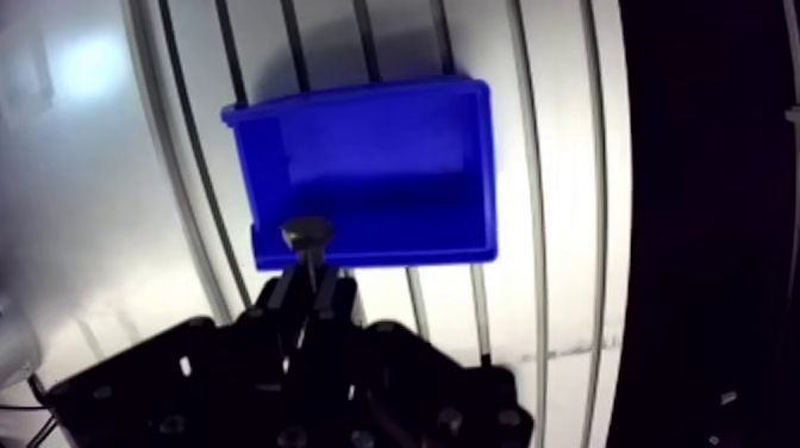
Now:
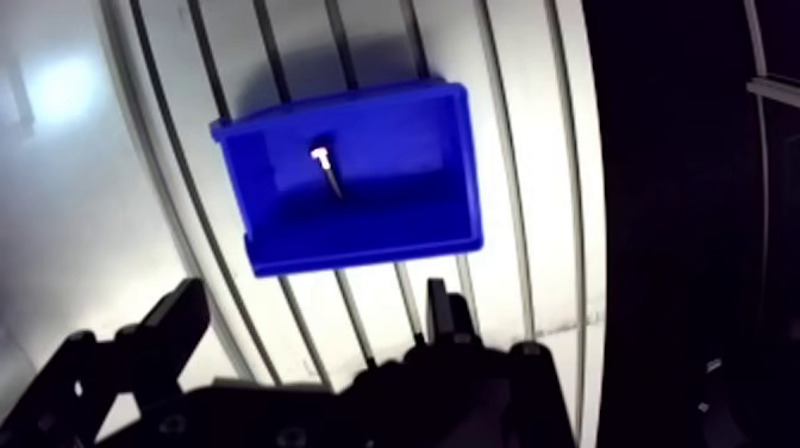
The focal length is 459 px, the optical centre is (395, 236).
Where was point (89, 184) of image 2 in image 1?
[103, 161]
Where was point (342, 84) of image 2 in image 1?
[364, 75]
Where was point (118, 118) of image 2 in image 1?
[135, 97]
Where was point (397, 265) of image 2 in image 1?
[408, 270]
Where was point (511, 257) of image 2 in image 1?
[528, 271]
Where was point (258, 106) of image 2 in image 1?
[277, 93]
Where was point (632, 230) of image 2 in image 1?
[659, 255]
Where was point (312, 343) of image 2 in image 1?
hidden
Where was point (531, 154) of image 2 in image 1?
[557, 163]
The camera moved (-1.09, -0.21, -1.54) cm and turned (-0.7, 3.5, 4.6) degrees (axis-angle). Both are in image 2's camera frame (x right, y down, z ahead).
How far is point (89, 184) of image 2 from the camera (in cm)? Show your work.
Same point in image 1: (103, 161)
Lens distortion: too large to triangulate
Depth ≈ 33.1 cm
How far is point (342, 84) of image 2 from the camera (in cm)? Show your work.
Same point in image 1: (364, 75)
Lens distortion: small
Corrected for the turn = (364, 75) rotated by (0.7, -3.5, -4.6) degrees = (322, 72)
Shift in x = 322 - 342 = -20 px
Pixels from centre = 322 - 395 = -73 px
Depth = (focal length * move right - pixels from centre * move ahead) / shift = (459 * (-1.09) - (-73) * (-1.54)) / (-20) = (-500.31 - 112.42) / (-20) = -612.73 / (-20) = 30.6 cm
